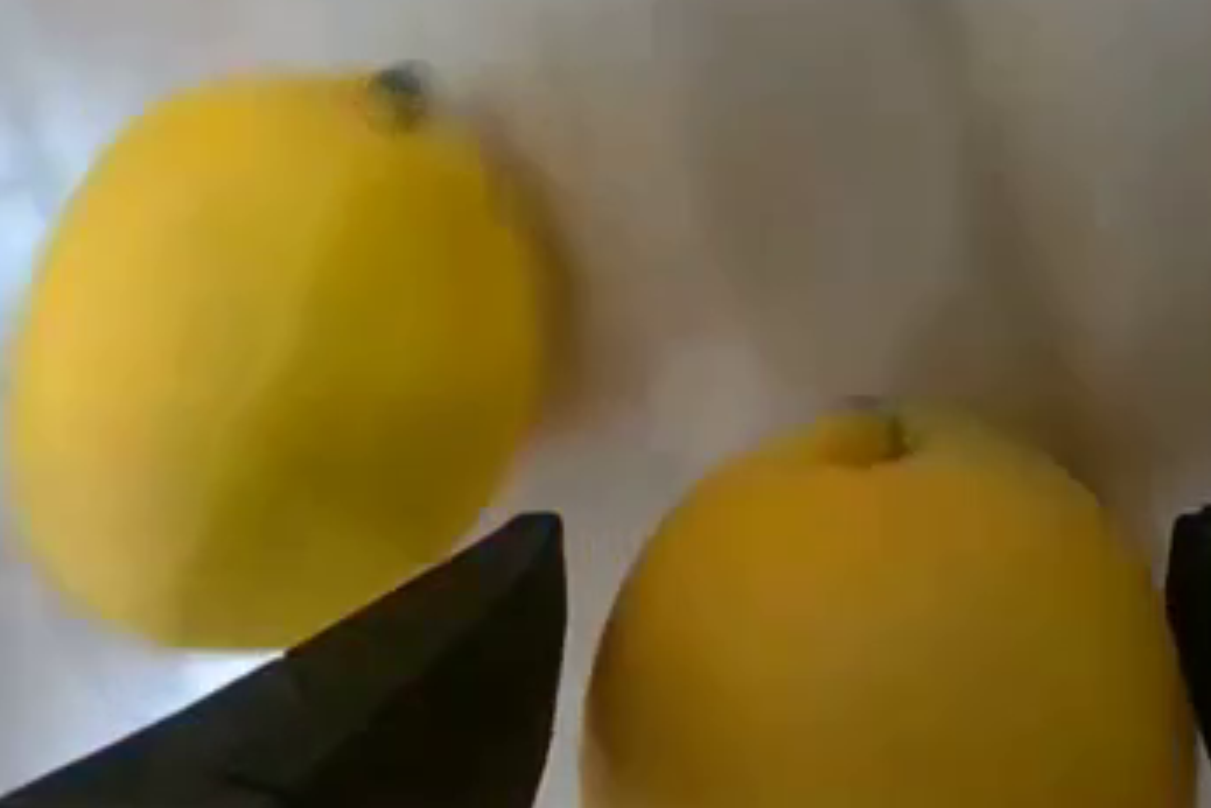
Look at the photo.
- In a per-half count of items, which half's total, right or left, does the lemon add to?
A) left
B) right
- A) left
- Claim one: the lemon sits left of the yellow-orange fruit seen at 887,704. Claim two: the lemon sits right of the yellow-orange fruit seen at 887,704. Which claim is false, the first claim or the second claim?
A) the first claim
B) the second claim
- B) the second claim
